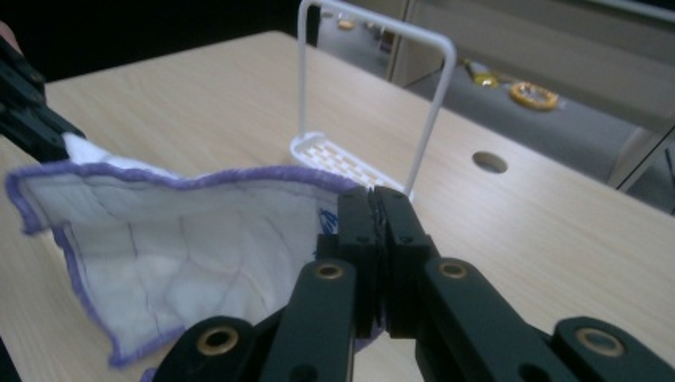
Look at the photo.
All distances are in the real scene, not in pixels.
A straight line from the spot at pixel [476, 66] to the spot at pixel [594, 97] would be three feet long.
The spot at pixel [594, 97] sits four feet from the camera.
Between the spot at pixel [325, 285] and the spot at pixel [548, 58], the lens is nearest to the spot at pixel [325, 285].
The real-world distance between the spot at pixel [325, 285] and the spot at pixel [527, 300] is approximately one foot.
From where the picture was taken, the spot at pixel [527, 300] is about one foot away.
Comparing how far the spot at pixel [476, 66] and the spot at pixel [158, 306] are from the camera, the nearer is the spot at pixel [158, 306].
